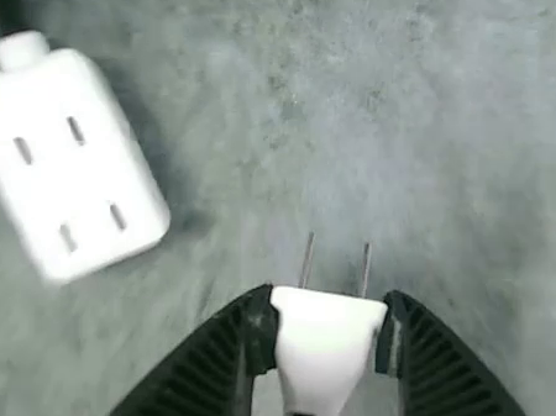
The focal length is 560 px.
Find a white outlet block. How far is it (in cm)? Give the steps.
Location: (63, 164)
Endpoints: (3, 39), (114, 262)
Size in pixels = √((114 - 3)² + (262 - 39)²) = 249 px
True size ≈ 6.0 cm
Distance from the camera = focal length · true size / size in pixels = 560 · 6.0 / 249 = 13.5 cm
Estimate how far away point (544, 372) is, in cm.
21.0
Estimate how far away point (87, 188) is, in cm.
14.0
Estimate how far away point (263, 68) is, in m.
0.163
